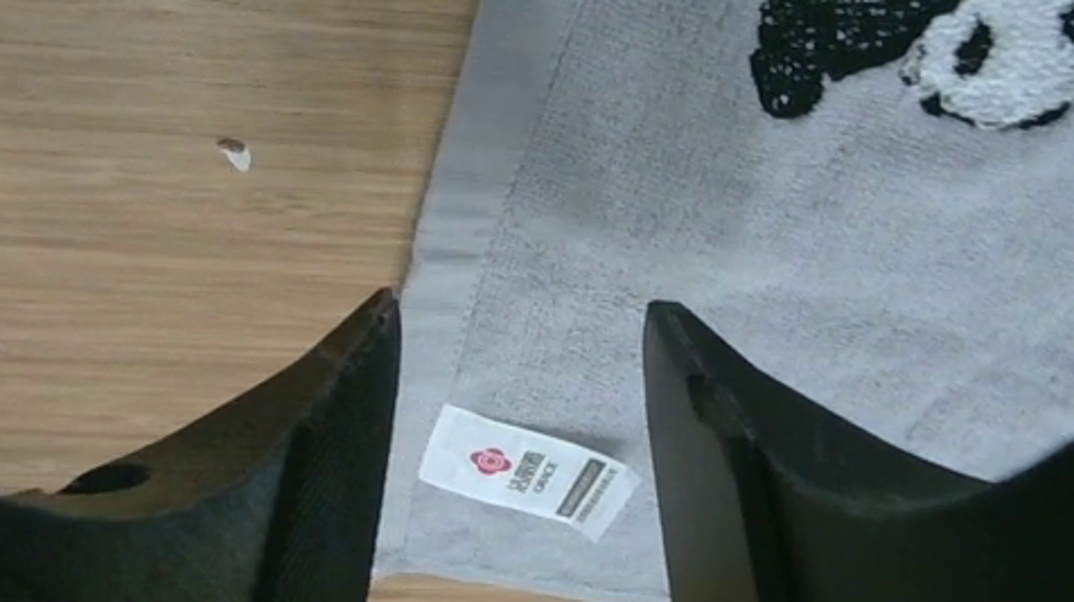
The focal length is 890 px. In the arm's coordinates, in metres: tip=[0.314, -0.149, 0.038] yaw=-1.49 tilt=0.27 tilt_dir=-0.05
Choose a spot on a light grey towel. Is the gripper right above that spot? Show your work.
Light grey towel: pixel (869, 59)
Going straight down, the gripper lands at: (524, 215)
Offset right in the image ≈ 0.061 m
Offset up in the image ≈ 0.033 m
Image right, in the arm's axes = (cos(yaw), sin(yaw)) = (cos(-1.49), sin(-1.49)) = (0.081, -0.997)
Image up, in the arm's axes = (-sin(yaw), cos(yaw)) = (0.997, 0.081)
Move = offset right * image right + offset up * image up = 0.061 * (0.081, -0.997) + 0.033 * (0.997, 0.081) = (0.038, -0.058) m
Target = tip + move = (0.314, -0.149) + (0.038, -0.058) = (0.352, -0.207) m
Distance to move = sqrt(0.038^2 + (-0.058)^2) = 0.069 m
Lined up (within 0.02 m)? 0.069 >= 0.02, so no
